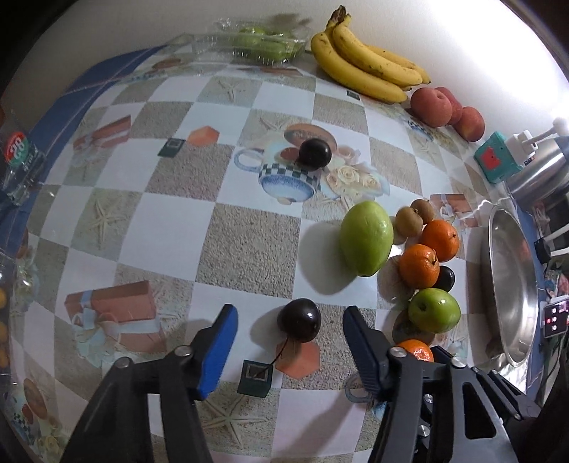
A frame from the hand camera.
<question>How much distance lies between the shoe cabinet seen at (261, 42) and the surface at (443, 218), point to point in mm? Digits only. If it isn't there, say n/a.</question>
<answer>n/a</answer>
<question>Locate a dark plum with one point. If it isn't there, say n/a.</question>
<answer>(298, 319)</answer>
<question>How far back from the lens is the surface at (350, 187) in mm? Digits only.</question>
<answer>184</answer>
